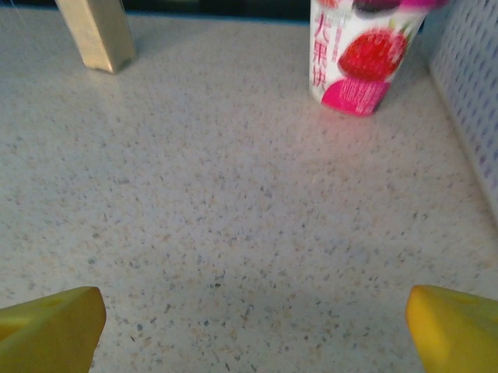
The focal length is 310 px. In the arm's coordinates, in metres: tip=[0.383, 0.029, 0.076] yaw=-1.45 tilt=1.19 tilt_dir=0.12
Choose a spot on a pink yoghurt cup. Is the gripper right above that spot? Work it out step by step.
Pink yoghurt cup: pixel (358, 58)
Going straight down, the gripper lands at: (252, 355)
Offset right in the image: about 0.075 m
Offset up in the image: about 0.179 m
Image right, in the arm's axes = (cos(yaw), sin(yaw)) = (cos(-1.45), sin(-1.45)) = (0.121, -0.993)
Image up, in the arm's axes = (-sin(yaw), cos(yaw)) = (0.993, 0.121)
Move = offset right * image right + offset up * image up = 0.075 * (0.121, -0.993) + 0.179 * (0.993, 0.121) = (0.187, -0.053) m
Goal = tip + move = (0.383, 0.029) + (0.187, -0.053) = (0.570, -0.024) m
Length of the move = sqrt(0.187^2 + (-0.053)^2) = 0.194 m
Lined up (within 0.02 m)? 0.194 >= 0.02, so no
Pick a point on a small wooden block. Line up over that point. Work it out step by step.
Small wooden block: pixel (96, 35)
Going straight down, the gripper lands at: (252, 355)
Offset right in the image: about -0.150 m
Offset up in the image: about 0.267 m
Image right, in the arm's axes = (cos(yaw), sin(yaw)) = (cos(-1.45), sin(-1.45)) = (0.121, -0.993)
Image up, in the arm's axes = (-sin(yaw), cos(yaw)) = (0.993, 0.121)
Move = offset right * image right + offset up * image up = -0.150 * (0.121, -0.993) + 0.267 * (0.993, 0.121) = (0.247, 0.181) m
Goal = tip + move = (0.383, 0.029) + (0.247, 0.181) = (0.630, 0.210) m
Length of the move = sqrt(0.247^2 + 0.181^2) = 0.306 m
Already lined up (within 0.02 m)? 0.306 >= 0.02, so no
